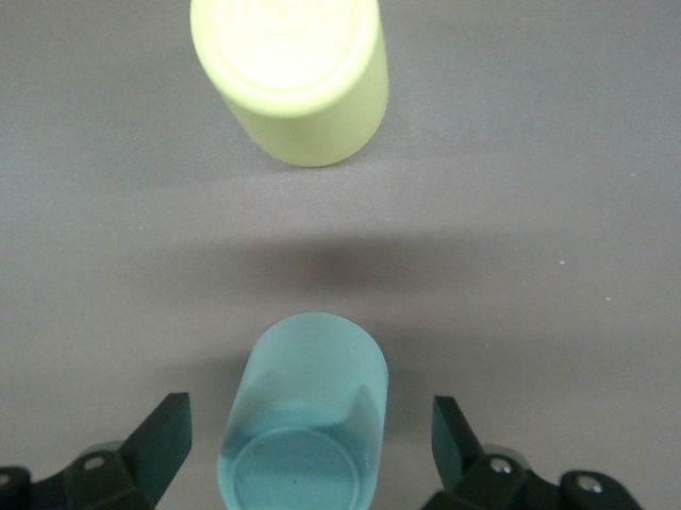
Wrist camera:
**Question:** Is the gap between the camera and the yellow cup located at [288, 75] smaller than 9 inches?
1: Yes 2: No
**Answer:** 1

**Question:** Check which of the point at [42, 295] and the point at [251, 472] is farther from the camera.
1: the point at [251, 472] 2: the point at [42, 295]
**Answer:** 2

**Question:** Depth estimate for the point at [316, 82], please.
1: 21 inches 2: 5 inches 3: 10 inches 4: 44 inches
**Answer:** 2

